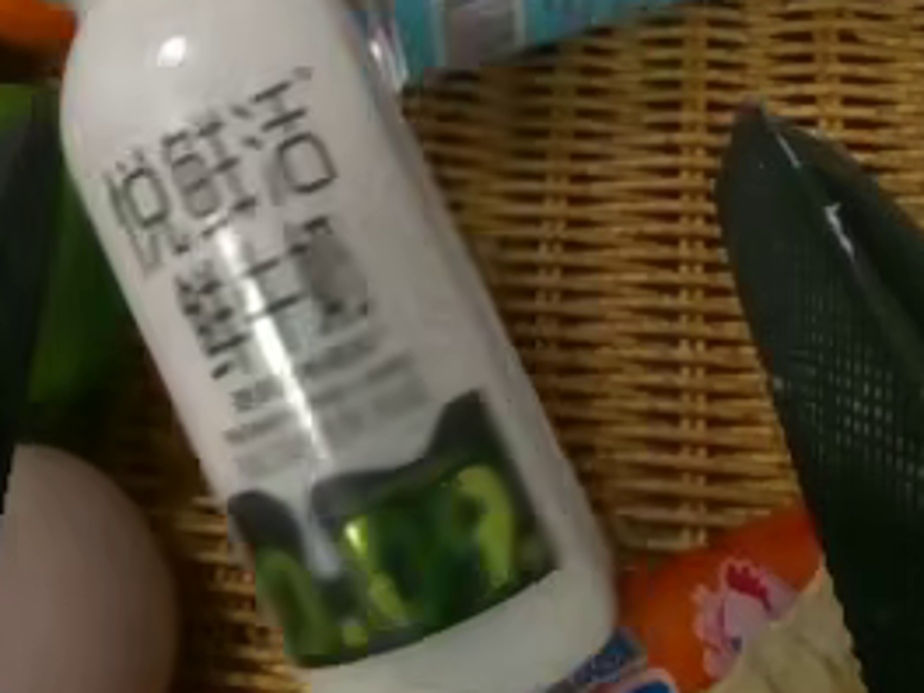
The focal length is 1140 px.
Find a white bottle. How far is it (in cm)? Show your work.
Pixel: (386, 467)
Edges: (144, 338), (439, 199)
Span in pixels = sqrt((439 - 144)^2 + (338 - 199)^2) = 326 px
Actual span: about 5.3 cm
Distance = focal length * actual span / span in pixels = 1140 * 5.3 / 326 = 18.5 cm
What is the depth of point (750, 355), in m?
0.224
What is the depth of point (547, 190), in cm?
24.6
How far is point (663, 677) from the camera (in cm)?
17.7
